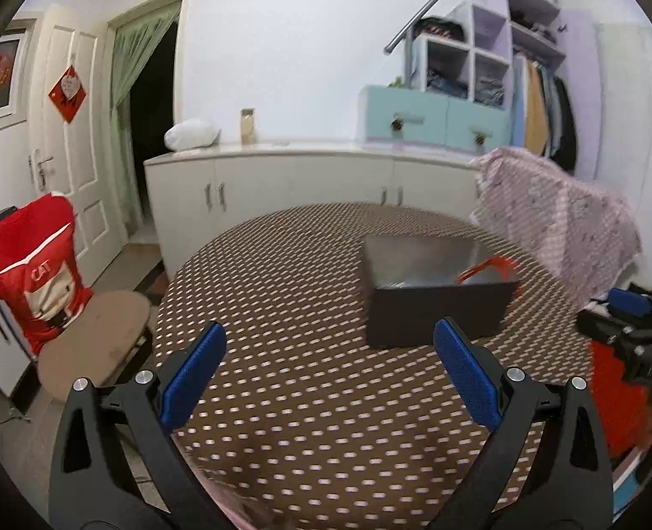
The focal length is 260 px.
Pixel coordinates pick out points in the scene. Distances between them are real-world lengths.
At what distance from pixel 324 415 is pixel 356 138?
1367 millimetres

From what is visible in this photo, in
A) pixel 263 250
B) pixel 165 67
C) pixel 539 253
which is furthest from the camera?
pixel 165 67

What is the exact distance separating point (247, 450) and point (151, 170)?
1.27 m

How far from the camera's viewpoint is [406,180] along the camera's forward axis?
1.00m

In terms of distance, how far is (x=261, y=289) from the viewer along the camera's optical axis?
0.933 ft

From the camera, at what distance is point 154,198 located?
41.19 inches

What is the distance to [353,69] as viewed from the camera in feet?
3.66

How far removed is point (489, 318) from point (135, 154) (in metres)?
2.67

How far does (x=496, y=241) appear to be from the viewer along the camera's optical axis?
0.41m

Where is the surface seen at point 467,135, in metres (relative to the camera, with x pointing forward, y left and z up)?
(0.956, -0.643, 0.577)

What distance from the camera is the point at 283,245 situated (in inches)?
14.86

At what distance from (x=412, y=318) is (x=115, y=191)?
2375 millimetres

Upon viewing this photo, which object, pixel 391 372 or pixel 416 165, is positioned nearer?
pixel 391 372

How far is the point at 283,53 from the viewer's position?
107.5cm

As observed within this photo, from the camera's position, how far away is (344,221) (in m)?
0.46

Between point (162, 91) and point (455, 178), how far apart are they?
2104mm

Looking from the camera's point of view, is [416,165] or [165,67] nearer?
[416,165]

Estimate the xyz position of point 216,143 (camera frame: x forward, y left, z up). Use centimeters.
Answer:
(135.6, 66.4, 72.3)

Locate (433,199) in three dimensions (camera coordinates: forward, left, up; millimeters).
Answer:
(1028, -460, 274)

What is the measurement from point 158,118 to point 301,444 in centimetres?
233.2

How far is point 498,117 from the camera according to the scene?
0.88m

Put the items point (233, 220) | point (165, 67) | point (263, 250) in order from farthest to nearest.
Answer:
point (165, 67), point (233, 220), point (263, 250)

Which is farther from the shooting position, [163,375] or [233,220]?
[233,220]
